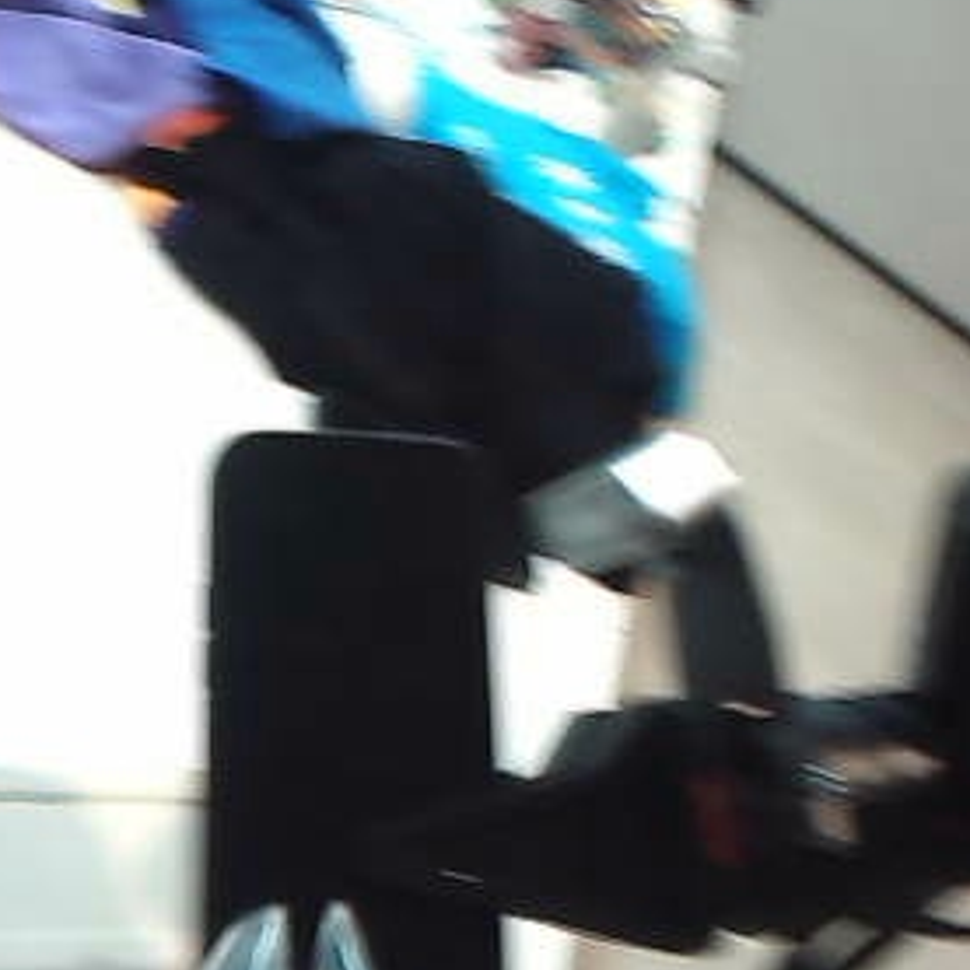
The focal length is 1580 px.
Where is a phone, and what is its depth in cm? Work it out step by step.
Location: (341, 656)
Edge pixels: (208, 766), (495, 766)
Size in pixels = 495 - 208 = 287 px
True size: about 7.4 cm
Distance from the camera = focal length * true size / size in pixels = 1580 * 7.4 / 287 = 40.7 cm
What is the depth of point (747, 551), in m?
0.45
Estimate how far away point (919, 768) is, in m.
0.42
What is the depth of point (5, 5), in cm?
96.2
